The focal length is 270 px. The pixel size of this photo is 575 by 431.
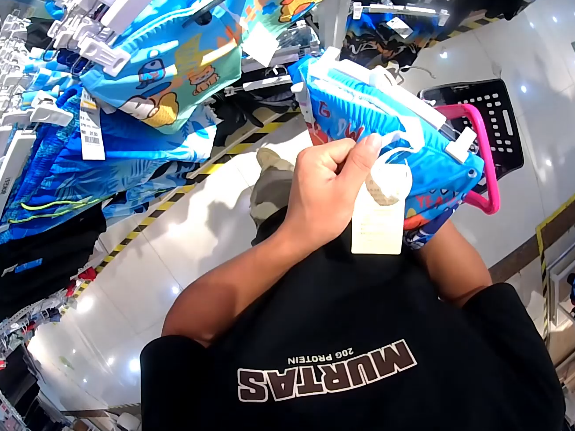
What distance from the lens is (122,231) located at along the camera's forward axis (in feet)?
6.092

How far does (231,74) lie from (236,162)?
115.9 cm

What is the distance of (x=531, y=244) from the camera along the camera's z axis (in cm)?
146.6

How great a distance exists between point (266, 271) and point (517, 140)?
117.0 cm

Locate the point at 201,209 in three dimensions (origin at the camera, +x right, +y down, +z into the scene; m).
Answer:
(-0.548, -0.042, 1.649)

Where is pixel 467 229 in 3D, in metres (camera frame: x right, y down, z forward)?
(1.324, 0.088, 1.666)

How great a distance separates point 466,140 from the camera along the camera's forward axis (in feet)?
0.797

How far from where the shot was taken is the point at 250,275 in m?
0.271

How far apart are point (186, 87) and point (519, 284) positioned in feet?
8.414

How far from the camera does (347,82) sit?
28.6cm

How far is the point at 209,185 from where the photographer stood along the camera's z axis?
1591mm

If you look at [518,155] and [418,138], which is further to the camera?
[518,155]

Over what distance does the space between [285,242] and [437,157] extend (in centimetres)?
18.1

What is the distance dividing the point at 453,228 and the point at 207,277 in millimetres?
330

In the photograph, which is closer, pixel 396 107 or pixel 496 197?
pixel 396 107

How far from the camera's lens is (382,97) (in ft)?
0.853

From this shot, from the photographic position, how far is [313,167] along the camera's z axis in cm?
22.8

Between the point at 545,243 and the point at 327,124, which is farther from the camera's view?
the point at 545,243

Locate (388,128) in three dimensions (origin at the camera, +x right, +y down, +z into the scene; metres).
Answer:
(0.103, -0.092, 0.258)

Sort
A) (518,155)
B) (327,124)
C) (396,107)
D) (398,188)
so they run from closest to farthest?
1. (398,188)
2. (396,107)
3. (327,124)
4. (518,155)

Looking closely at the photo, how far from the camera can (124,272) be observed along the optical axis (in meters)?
2.044

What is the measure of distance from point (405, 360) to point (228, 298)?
19.5cm

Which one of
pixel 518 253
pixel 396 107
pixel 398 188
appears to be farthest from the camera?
pixel 518 253
